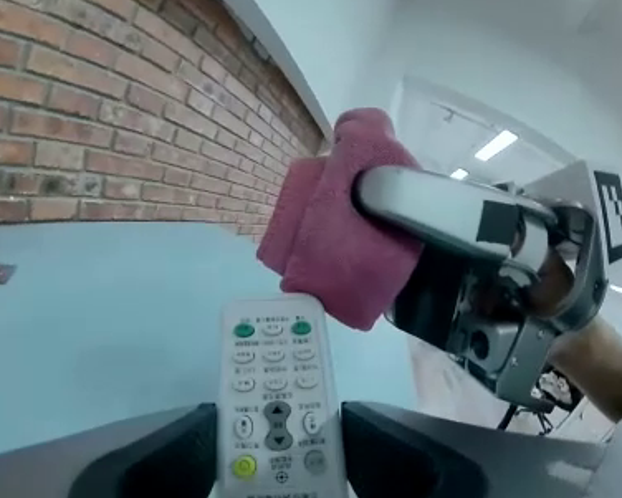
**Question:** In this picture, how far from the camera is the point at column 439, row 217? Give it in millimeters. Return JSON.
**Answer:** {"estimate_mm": 97}

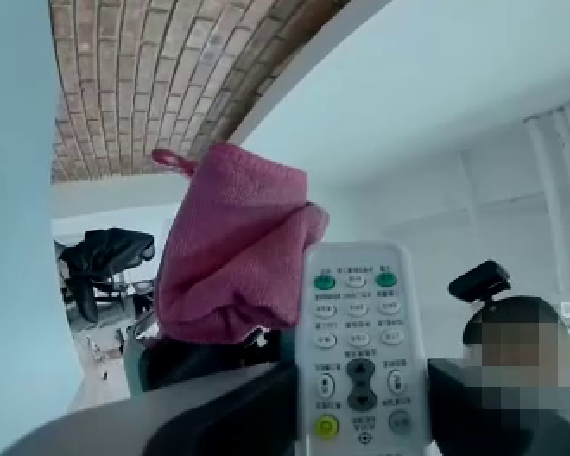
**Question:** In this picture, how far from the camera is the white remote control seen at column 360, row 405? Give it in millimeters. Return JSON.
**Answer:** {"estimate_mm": 74}

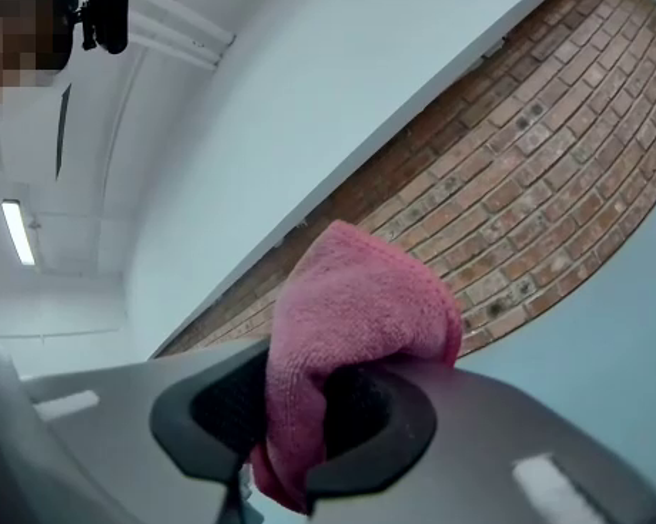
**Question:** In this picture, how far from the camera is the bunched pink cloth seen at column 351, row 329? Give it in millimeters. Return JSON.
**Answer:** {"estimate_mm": 84}

